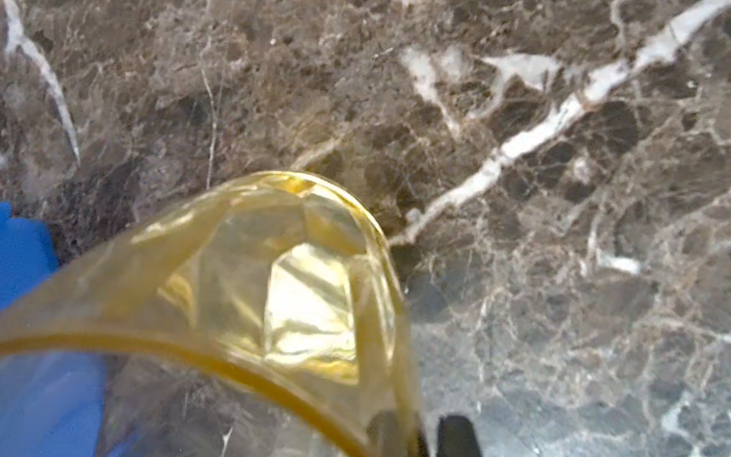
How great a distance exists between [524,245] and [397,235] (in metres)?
0.037

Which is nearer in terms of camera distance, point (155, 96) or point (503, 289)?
point (503, 289)

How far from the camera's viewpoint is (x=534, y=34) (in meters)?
0.142

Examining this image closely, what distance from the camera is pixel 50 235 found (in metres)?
0.215

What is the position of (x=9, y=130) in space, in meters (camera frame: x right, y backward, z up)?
(-0.125, -0.212, 0.035)

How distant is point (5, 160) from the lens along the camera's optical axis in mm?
215

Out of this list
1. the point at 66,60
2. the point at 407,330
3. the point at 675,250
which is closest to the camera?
the point at 675,250

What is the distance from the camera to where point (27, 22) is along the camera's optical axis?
19.9cm

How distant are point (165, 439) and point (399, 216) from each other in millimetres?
112

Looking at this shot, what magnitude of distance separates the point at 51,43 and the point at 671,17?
0.647ft

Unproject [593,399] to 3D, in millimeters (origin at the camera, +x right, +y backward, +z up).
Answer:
(64, -159, -44)

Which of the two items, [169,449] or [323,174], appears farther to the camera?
[169,449]

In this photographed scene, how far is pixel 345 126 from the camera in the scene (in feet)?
0.547

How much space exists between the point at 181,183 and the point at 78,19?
63mm

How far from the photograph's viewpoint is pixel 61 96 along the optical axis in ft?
0.658

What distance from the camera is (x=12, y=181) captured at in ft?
0.708

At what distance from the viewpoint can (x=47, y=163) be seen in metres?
0.209

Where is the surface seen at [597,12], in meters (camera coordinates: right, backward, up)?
(0.061, -0.135, 0.053)

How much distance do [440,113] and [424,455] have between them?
8.8cm

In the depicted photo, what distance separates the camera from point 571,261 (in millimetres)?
153

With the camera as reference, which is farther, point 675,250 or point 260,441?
point 260,441

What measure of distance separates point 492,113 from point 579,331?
0.201 feet

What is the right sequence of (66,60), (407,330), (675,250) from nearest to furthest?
(675,250)
(407,330)
(66,60)
